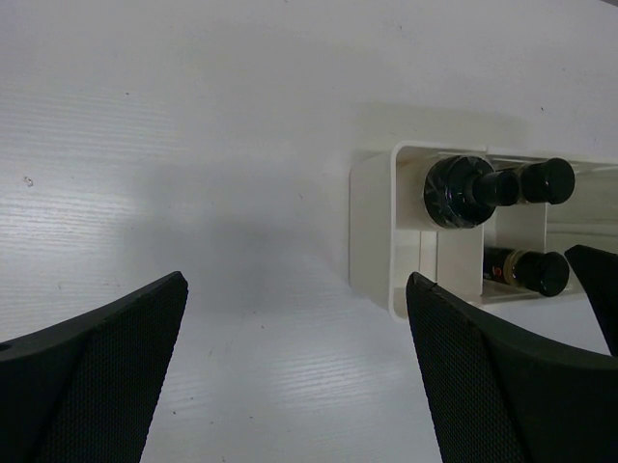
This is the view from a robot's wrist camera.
Prompt: How far does the camera sit from point (x=271, y=174)?
[1] 22.3 cm
[2] 34.5 cm
[3] 53.4 cm
Response: 2

Prompt: What's the camera's distance to point (x=328, y=163)?
[1] 22.0 cm
[2] 13.3 cm
[3] 36.6 cm
Response: 3

Prompt: Say the depth of point (x=356, y=63).
[1] 78.0 cm
[2] 164.0 cm
[3] 37.1 cm
Response: 3

